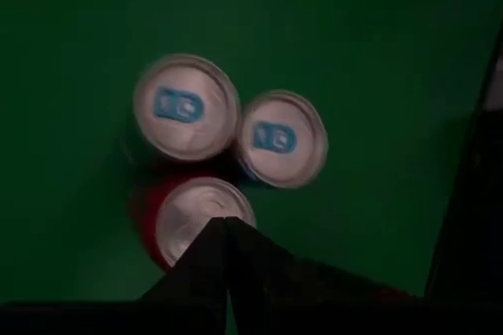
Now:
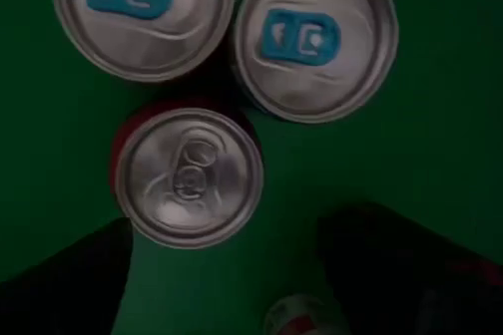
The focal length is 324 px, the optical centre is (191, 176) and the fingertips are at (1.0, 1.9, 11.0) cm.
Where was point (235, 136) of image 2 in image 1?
[236, 195]
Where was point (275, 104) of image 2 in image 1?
[262, 175]
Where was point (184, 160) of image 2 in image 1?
[200, 212]
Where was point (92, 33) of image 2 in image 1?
[156, 128]
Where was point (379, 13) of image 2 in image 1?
[315, 126]
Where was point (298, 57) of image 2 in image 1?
[273, 148]
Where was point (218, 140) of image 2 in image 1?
[223, 200]
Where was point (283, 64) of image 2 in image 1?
[267, 151]
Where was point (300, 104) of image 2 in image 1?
[277, 174]
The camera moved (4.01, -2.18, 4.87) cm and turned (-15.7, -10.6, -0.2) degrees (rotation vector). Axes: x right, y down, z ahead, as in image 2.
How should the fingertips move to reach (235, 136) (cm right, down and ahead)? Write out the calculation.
Match in image 1: (236, 195)
Lens distortion: small
Corrected for the turn = (236, 195) rotated by (15.7, 10.6, 0.2) degrees = (302, 104)
Shift in x = 302 - 235 = 67 px
Pixels from centre = 302 - 191 = 111 px
Depth = (focal length * move right - pixels from centre * move ahead) / shift = (324 * 4.01 - 111 * 4.87) / 67 = (1299.24 - 540.57) / 67 = 758.67 / 67 = 11.3 cm
Right of the camera = (x - centre x) * depth / focal length = (235 - 191) * 11.3 / 324 = 1.5 cm
Down from the camera = (y - centre y) * depth / focal length = (136 - 176) * 11.3 / 324 = -1.4 cm
Offset = (right, down, depth) - fingertips = (1.5, -1.4, 11.3) - (1.0, 1.9, 11.0) = (0.5, -3.3, 0.3) cm
Is that point where the fingertips would close? no
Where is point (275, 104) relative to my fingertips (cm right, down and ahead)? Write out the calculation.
Match in image 1: (262, 175)
Lens distortion: small
Corrected for the turn = (262, 175) rotated by (15.7, 10.6, 0.2) degrees = (333, 81)
Shift in x = 333 - 275 = 58 px
Pixels from centre = 333 - 191 = 142 px
Depth = (focal length * move right - pixels from centre * move ahead) / shift = (324 * 4.01 - 142 * 4.87) / 58 = (1299.24 - 691.54) / 58 = 607.7 / 58 = 10.5 cm
Right of the camera = (x - centre x) * depth / focal length = (275 - 191) * 10.5 / 324 = 2.7 cm
Down from the camera = (y - centre y) * depth / focal length = (104 - 176) * 10.5 / 324 = -2.3 cm
Offset = (right, down, depth) - fingertips = (2.7, -2.3, 10.5) - (1.0, 1.9, 11.0) = (1.7, -4.2, -0.5) cm
Is that point where the fingertips would close? no
